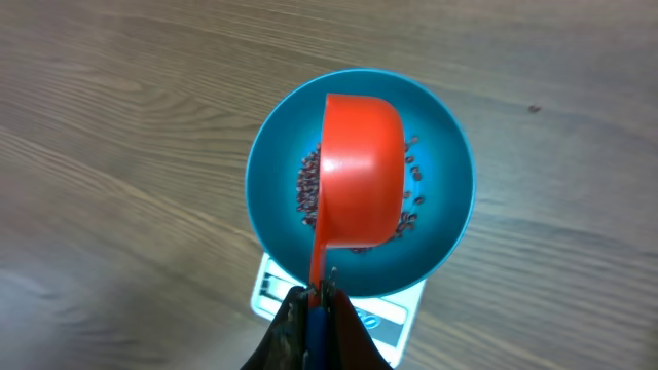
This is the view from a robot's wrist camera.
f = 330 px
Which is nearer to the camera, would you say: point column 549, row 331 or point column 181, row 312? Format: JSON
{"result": "point column 549, row 331"}
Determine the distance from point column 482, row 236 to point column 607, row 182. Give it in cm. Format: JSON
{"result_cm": 11.6}
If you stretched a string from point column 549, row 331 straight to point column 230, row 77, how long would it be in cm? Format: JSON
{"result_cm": 41.3}
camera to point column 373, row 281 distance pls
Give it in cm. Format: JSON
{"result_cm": 25.0}
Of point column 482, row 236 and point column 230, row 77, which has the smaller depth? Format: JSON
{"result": "point column 482, row 236"}
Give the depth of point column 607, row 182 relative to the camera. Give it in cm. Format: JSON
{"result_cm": 29.1}
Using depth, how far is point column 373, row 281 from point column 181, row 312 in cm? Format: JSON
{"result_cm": 24.0}
